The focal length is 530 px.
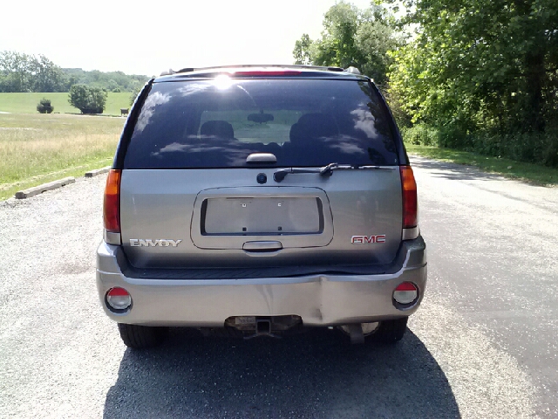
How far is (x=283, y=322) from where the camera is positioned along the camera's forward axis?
310cm

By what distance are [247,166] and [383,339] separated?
1.72 meters

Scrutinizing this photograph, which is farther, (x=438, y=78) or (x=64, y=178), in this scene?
(x=438, y=78)

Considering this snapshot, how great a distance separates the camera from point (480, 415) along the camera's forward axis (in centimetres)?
294

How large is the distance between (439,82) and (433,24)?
2322mm

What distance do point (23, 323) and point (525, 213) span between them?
26.7 feet

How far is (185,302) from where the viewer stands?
9.68 feet

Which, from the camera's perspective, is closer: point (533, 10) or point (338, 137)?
point (338, 137)

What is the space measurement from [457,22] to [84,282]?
18.2 m

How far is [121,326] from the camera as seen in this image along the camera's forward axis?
3.57 m

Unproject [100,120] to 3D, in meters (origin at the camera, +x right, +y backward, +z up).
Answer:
(-26.72, -79.00, 13.39)

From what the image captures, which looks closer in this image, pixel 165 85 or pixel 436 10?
pixel 165 85

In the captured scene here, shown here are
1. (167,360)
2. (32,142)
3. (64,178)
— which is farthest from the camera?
(32,142)

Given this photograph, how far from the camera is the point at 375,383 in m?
3.31

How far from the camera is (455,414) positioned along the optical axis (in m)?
2.94

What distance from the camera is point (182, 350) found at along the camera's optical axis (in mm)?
3832

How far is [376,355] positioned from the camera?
3.73 meters

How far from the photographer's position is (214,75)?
11.4 ft

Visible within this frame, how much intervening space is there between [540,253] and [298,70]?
4500 millimetres

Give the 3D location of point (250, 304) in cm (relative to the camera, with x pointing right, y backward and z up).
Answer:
(-16, -295, -53)

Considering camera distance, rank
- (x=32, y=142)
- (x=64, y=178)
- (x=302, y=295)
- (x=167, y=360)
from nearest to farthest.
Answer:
(x=302, y=295) → (x=167, y=360) → (x=64, y=178) → (x=32, y=142)

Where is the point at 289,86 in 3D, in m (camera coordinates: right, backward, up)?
(0.07, -3.42, 0.79)

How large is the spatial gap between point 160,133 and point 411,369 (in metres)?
2.22
